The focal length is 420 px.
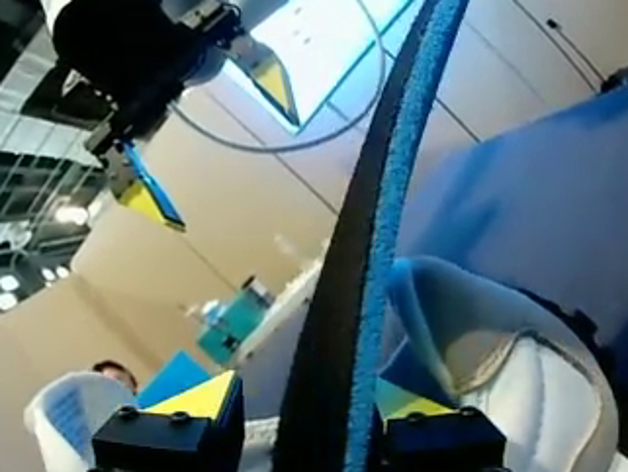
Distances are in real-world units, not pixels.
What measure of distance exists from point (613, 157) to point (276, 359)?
634 millimetres

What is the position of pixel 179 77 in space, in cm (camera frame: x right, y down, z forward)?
(-9.1, -10.6, 25.3)

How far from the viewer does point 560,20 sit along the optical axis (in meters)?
1.819

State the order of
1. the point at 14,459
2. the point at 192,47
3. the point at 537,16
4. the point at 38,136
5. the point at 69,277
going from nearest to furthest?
the point at 192,47 < the point at 14,459 < the point at 537,16 < the point at 69,277 < the point at 38,136

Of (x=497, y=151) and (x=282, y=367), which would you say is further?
(x=282, y=367)

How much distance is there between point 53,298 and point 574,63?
3549 millimetres

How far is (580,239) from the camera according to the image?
24.4 centimetres

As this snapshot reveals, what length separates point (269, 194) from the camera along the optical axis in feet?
7.363

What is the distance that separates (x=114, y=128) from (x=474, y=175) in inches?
20.58

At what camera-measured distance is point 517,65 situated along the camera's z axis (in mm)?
1919

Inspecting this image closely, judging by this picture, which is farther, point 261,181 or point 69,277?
point 69,277

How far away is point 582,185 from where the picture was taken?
29.1 centimetres

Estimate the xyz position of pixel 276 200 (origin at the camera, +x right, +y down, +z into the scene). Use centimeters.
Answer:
(-20.2, -19.1, 224.4)

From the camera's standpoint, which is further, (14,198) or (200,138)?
(14,198)

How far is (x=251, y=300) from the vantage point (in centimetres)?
183.1

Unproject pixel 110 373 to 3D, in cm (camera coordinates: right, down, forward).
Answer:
(-97.7, 67.4, 175.6)

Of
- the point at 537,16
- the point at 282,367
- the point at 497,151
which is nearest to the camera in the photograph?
the point at 497,151

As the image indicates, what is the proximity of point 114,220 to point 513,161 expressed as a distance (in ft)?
8.168

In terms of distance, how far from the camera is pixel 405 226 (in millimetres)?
745

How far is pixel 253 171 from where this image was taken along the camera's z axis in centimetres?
223.0

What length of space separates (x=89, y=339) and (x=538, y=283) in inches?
107.33

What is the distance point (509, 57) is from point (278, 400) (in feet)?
7.014

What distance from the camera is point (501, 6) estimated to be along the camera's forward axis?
186.6 cm
